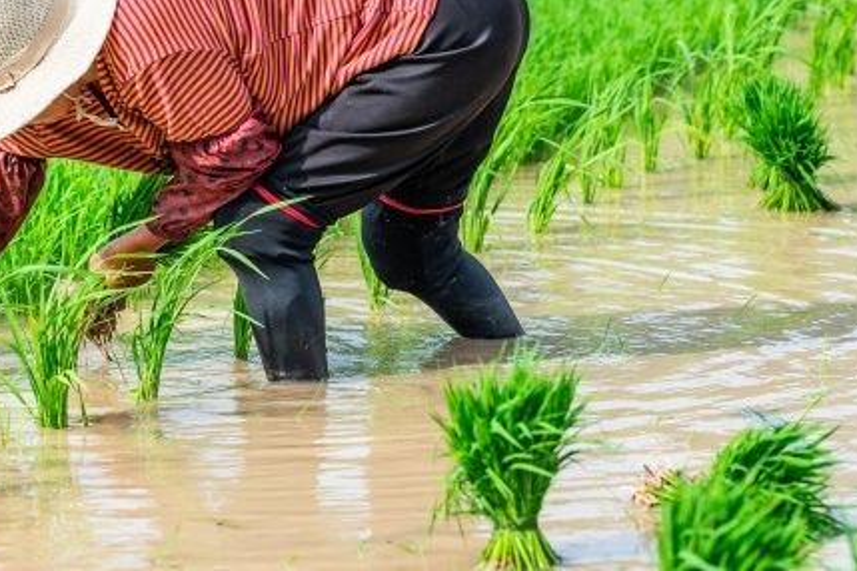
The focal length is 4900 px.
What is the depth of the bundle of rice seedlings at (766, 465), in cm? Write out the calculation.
Opposite edges: (708, 469), (832, 469)
Actual size ≈ 16.7 cm
Size in pixels = 832 − 708 = 124 px
Distance from the camera = focal length × actual size ÷ size in pixels = 4900 × 16.7 ÷ 124 = 659.9 cm
